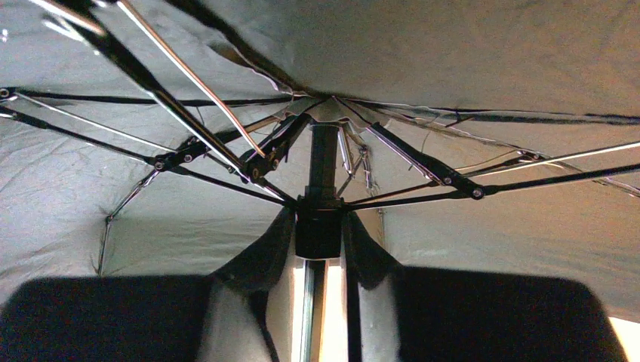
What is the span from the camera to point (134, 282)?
3.5cm

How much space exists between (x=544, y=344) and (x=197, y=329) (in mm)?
33

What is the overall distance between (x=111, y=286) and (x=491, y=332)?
40mm

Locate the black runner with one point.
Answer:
(318, 230)

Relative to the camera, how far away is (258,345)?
0.036m

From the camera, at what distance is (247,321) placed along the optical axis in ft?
0.104

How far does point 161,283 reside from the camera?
1.38 inches

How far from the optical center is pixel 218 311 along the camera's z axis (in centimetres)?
3.4

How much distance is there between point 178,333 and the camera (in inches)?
1.22

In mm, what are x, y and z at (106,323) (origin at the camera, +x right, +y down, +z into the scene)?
(-21, 14, 32)

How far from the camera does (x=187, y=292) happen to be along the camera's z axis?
0.034 metres

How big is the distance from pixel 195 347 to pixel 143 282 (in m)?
0.010

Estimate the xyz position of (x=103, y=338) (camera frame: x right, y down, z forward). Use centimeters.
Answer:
(-2.1, 1.5, 3.1)

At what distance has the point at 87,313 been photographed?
3.3 cm
